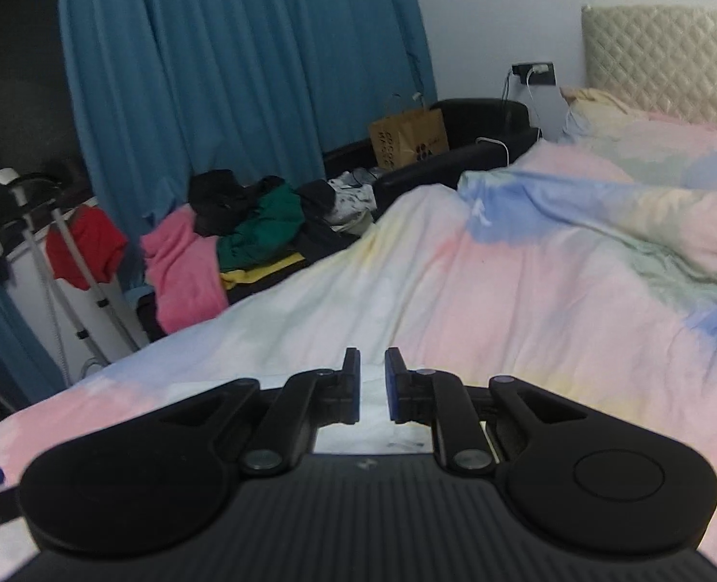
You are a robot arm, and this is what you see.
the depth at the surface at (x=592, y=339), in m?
0.337 m
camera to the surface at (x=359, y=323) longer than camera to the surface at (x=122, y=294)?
no
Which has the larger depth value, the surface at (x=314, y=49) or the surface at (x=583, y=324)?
the surface at (x=314, y=49)
